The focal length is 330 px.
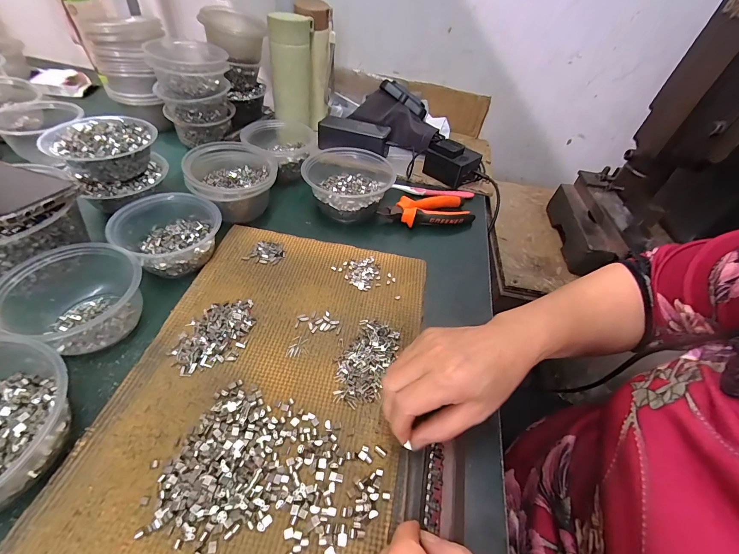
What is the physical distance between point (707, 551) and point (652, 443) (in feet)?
0.17

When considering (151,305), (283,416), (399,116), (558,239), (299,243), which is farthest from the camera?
(399,116)

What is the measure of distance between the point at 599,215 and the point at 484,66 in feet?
1.20

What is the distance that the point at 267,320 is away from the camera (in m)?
0.36

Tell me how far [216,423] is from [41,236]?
0.26m

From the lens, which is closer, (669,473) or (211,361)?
(669,473)

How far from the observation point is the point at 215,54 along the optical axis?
54.3 cm

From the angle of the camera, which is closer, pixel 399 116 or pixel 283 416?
pixel 283 416

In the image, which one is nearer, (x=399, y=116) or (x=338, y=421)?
(x=338, y=421)

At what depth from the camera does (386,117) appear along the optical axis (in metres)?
0.66

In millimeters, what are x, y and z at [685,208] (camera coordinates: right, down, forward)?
(424, -92, 448)

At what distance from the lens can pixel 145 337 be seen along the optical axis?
0.35m

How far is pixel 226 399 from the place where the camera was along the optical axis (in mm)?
298

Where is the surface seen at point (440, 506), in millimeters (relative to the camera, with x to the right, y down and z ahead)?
(53, 171, 249)

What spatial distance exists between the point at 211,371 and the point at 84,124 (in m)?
0.37

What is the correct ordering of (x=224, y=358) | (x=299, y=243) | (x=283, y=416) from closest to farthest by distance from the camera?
(x=283, y=416) → (x=224, y=358) → (x=299, y=243)

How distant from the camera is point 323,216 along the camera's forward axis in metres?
0.50

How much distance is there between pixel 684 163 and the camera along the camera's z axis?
1.319 ft

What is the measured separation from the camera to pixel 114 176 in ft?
1.38

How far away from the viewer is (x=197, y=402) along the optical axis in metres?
0.30

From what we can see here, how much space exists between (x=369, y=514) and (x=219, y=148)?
0.48 m

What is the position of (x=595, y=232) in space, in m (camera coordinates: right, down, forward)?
(0.327, -0.065, 0.485)

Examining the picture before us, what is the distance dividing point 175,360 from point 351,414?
17.6cm
